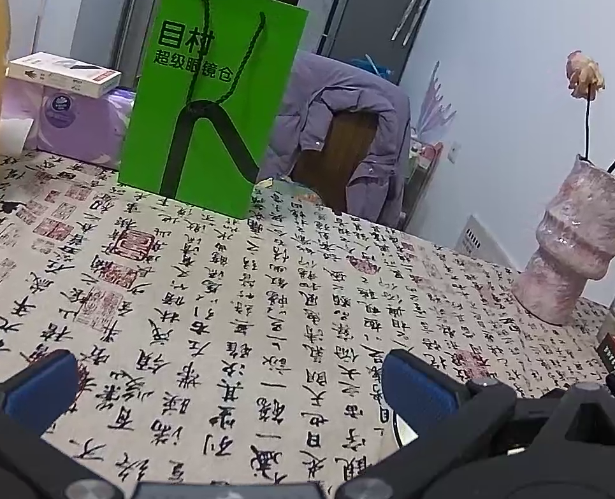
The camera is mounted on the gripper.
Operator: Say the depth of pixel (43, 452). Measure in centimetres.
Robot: 6.5cm.
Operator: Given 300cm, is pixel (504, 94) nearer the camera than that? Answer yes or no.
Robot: Yes.
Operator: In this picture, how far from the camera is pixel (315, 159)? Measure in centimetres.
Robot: 128.5cm.
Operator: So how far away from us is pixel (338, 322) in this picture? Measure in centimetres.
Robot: 48.9cm.
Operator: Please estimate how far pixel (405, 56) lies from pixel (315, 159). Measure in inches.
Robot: 82.7in.
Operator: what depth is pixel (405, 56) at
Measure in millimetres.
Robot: 2987mm.
